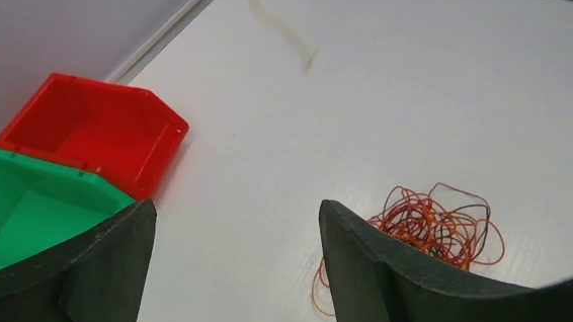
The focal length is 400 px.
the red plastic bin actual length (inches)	7.3
